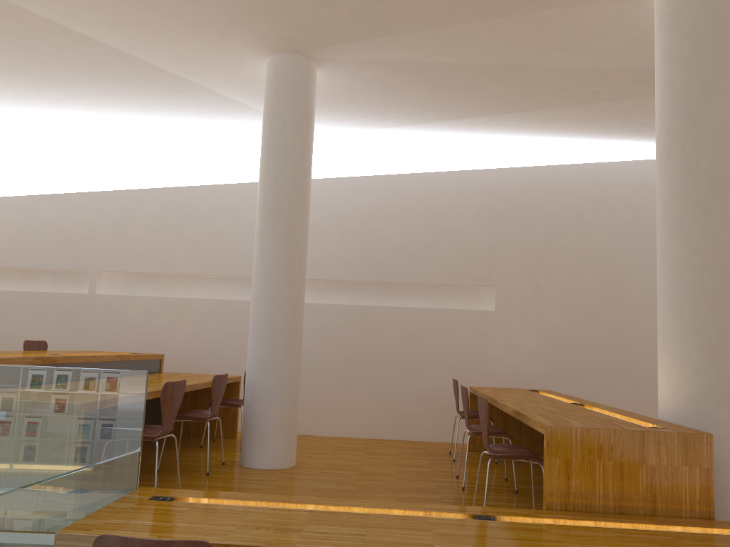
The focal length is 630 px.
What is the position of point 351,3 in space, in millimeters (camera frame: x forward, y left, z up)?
(4291, 94, 1836)

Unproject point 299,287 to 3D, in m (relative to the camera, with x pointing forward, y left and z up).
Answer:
(4.98, 0.51, -0.11)

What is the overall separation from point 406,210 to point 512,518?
4.44m

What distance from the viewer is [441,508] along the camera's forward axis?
112 inches

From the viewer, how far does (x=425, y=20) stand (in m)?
4.42

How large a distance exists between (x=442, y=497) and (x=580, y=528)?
154cm

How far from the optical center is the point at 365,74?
17.7ft

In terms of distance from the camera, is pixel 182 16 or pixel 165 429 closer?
pixel 165 429

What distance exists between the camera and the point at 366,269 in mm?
6773

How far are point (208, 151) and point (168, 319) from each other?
194 centimetres

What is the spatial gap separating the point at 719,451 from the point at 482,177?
408cm

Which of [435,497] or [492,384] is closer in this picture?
[435,497]

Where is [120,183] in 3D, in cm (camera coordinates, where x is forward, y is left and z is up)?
(716, 276, 102)

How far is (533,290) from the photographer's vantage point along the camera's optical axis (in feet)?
21.8

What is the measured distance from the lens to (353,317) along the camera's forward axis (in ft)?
22.0

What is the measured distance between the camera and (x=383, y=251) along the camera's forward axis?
6790 mm

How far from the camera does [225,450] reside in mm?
5449

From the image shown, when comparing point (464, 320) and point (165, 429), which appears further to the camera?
point (464, 320)

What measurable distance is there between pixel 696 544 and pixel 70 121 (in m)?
6.92

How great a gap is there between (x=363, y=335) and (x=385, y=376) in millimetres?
484

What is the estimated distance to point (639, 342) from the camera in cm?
654

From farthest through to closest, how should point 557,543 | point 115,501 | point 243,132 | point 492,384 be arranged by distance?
point 243,132 → point 492,384 → point 115,501 → point 557,543

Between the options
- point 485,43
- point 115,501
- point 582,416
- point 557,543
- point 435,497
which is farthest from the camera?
point 485,43
